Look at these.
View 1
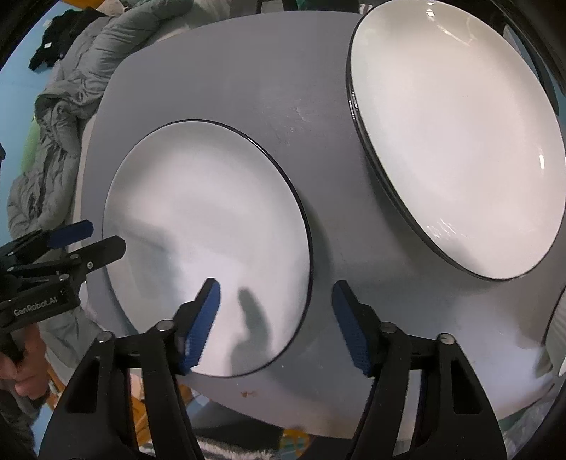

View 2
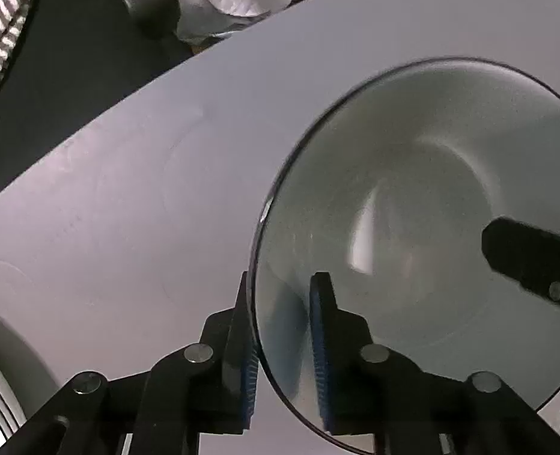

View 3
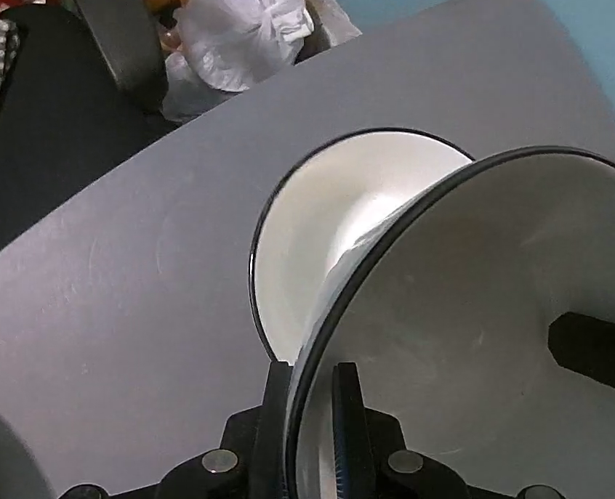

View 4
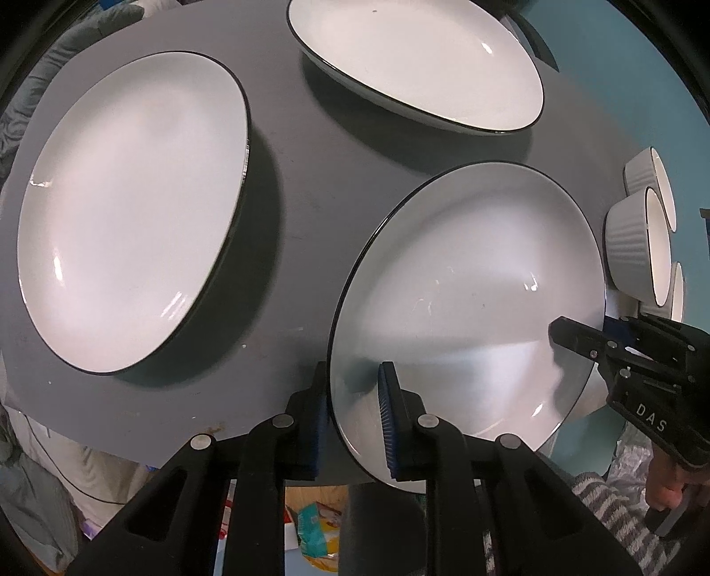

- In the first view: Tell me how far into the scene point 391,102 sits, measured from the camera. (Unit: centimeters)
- 9 cm
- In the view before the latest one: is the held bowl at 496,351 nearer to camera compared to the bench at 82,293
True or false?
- True
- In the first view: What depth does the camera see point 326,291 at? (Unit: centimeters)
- 13 cm
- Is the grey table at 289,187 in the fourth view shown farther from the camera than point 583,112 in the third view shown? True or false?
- False
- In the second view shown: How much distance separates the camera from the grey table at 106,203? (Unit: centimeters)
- 19 cm
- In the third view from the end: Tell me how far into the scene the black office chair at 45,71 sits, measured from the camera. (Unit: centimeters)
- 37 cm
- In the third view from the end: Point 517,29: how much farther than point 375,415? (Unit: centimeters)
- 12 cm
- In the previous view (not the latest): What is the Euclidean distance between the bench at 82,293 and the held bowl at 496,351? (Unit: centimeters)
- 21 cm
